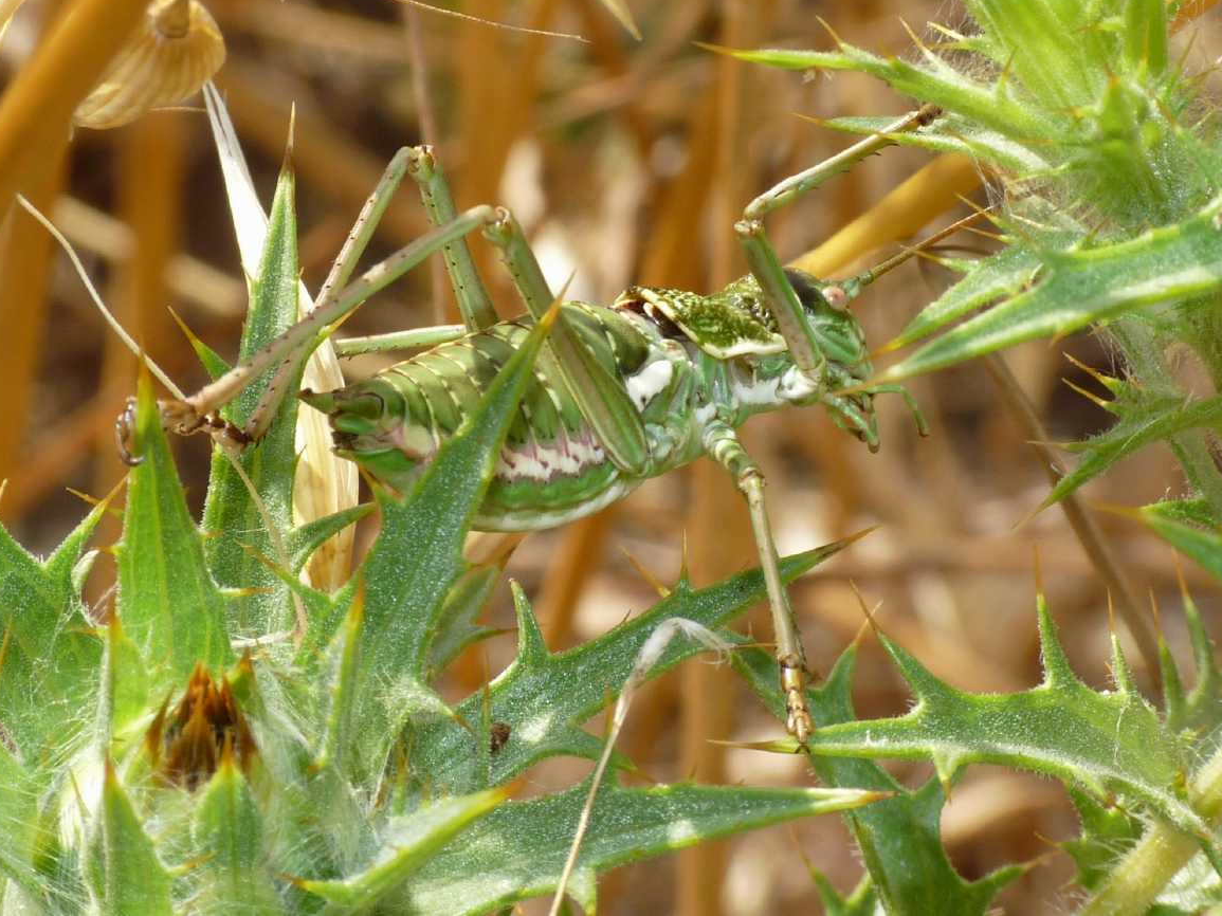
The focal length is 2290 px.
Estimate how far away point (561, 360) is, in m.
0.156
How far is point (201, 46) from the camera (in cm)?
14.9
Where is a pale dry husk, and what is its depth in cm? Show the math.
Location: (157, 62)
Edge pixels: (78, 126), (208, 13)
Size in the image = √((208 − 78)² + (126 − 13)²) = 172 px
Actual size ≈ 1.1 cm
Depth = focal length × actual size ÷ size in the image = 2290 × 1.1 ÷ 172 = 14.6 cm
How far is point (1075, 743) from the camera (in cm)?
13.5
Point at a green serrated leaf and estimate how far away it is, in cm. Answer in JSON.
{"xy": [1211, 255], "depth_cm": 11.8}
